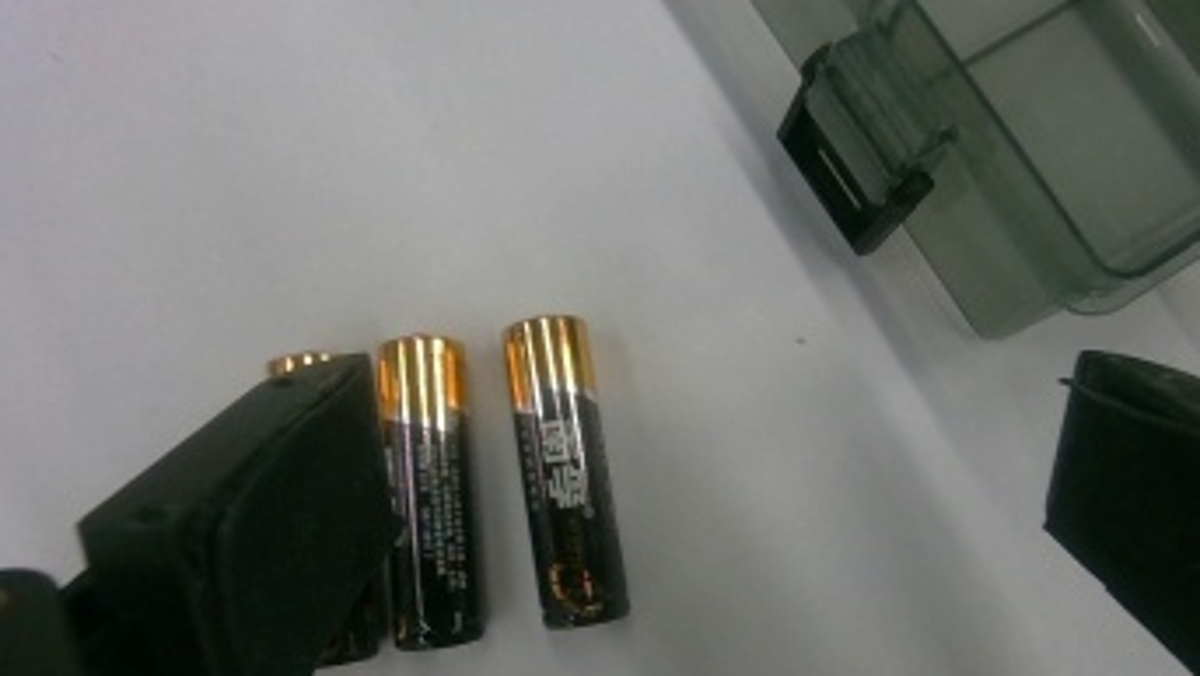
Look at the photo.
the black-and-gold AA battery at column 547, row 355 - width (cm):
1.3
